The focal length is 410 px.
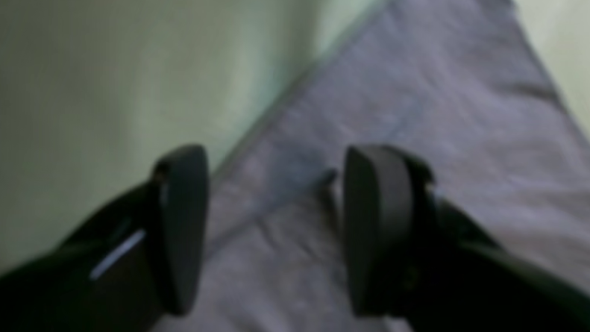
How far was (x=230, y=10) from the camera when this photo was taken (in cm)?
23.0

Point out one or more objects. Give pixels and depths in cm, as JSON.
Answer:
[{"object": "t-shirt", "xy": [451, 148], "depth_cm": 28.1}]

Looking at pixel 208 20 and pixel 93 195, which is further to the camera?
pixel 208 20

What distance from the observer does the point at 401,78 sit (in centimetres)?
27.2

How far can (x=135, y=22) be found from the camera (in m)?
0.209

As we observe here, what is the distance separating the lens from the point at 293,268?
22.4 centimetres

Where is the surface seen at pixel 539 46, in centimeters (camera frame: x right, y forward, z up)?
(19.3, 33.3, 9.3)

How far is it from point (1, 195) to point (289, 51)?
164 mm

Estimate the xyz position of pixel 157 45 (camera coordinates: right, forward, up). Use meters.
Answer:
(-0.071, 0.211, 0.061)

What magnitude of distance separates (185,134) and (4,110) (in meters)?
0.081

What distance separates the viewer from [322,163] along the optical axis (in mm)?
240

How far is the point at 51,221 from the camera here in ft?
0.588

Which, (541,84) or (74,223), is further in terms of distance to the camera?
(541,84)

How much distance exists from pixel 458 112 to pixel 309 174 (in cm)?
12.5

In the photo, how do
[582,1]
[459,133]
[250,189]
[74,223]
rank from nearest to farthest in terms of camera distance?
[74,223], [250,189], [459,133], [582,1]

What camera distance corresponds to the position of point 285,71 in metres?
0.239

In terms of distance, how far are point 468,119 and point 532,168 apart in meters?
0.072

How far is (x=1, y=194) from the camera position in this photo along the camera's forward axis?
0.569ft
